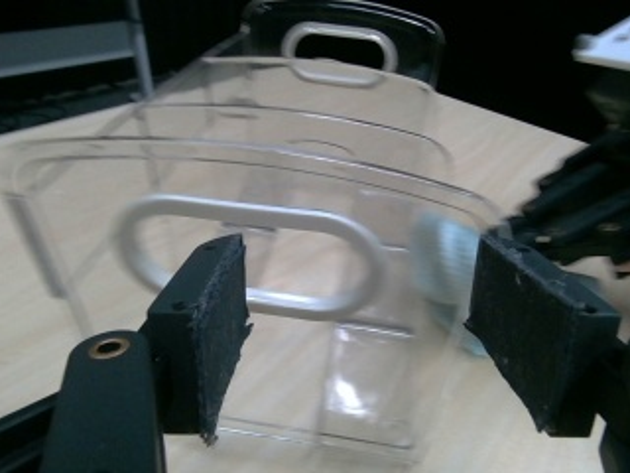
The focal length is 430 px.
* **camera depth of the point at (504,397) (centimetres):** 22.7
* **camera depth of the point at (180,22) (centimetres):** 218.7
* **camera depth of the point at (128,399) (centimetres):** 5.5
* **camera depth of the point at (542,387) (centimetres):** 7.6
* **camera depth of the point at (50,136) (centimetres):** 43.2
